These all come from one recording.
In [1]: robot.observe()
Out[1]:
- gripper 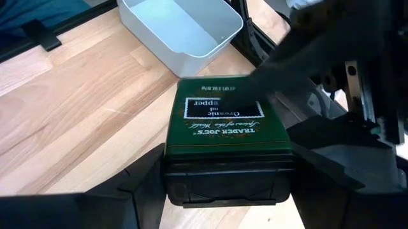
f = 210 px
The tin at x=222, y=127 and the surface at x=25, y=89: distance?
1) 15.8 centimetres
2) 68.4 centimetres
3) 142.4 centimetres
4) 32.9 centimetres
4
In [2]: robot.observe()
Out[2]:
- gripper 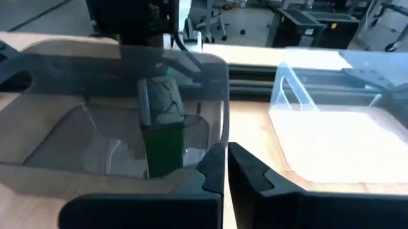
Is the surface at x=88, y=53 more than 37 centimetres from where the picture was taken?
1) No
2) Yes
1
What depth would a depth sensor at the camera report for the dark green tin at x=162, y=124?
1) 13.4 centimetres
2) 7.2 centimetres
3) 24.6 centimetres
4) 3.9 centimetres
1
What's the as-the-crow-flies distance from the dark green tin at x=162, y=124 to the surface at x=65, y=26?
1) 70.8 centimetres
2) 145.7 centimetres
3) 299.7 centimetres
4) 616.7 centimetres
3
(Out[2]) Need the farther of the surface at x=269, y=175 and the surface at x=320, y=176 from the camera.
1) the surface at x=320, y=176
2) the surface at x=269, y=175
1
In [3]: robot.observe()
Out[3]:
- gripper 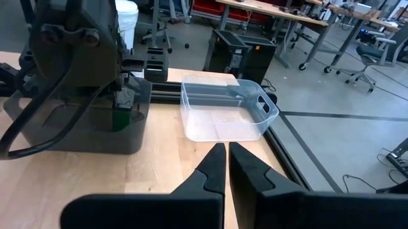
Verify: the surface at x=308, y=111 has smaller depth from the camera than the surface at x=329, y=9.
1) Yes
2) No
1
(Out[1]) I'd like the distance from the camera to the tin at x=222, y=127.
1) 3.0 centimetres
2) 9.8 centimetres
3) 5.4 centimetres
2
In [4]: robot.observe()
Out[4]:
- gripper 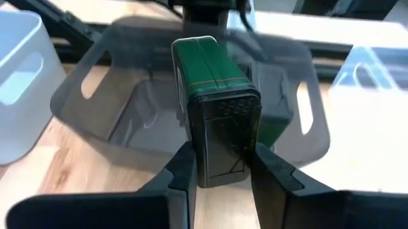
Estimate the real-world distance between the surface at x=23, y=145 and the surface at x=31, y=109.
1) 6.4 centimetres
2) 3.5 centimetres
2
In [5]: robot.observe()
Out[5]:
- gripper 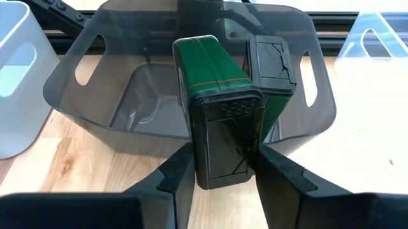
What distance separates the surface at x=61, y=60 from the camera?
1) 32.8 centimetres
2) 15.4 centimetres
2
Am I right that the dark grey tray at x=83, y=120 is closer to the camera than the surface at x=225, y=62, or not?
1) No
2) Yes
1
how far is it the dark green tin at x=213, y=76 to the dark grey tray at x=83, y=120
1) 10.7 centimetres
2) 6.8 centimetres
1
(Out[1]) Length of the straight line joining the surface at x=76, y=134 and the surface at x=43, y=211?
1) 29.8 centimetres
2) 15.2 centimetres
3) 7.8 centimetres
1
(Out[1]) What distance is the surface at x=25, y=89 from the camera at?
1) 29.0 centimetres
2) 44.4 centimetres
1
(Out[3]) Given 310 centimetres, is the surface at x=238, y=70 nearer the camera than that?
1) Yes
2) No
1
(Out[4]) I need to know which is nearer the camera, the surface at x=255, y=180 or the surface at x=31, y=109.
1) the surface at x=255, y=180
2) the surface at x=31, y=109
1
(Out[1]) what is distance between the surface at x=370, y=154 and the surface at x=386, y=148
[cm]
0.8 centimetres
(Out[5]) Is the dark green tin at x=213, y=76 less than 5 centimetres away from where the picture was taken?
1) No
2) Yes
1
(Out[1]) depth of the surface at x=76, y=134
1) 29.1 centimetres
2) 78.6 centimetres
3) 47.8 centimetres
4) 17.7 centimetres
1
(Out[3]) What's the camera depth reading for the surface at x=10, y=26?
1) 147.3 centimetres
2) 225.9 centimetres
2
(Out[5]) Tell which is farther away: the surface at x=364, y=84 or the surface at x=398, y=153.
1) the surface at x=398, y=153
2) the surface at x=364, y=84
2
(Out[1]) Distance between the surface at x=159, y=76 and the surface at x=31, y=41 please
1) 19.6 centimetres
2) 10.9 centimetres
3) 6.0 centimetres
1
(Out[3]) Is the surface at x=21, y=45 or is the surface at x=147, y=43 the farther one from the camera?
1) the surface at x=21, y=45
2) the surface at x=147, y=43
2
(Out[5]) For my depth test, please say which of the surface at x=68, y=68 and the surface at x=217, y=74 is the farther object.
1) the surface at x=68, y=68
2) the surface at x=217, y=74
1
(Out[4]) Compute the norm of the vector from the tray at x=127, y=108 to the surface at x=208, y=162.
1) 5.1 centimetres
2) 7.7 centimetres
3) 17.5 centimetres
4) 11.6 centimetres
3
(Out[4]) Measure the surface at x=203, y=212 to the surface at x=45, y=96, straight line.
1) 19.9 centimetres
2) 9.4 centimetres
1
